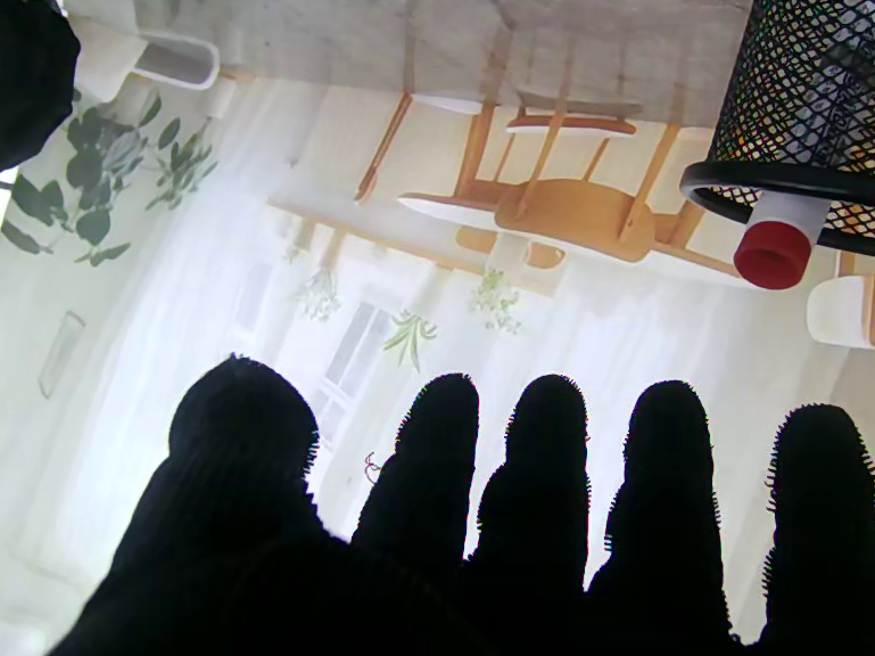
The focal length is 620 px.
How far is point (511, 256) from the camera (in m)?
0.569
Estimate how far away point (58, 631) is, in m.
0.836
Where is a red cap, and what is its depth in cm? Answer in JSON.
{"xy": [772, 256], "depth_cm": 12.8}
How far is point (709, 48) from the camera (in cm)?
33.0
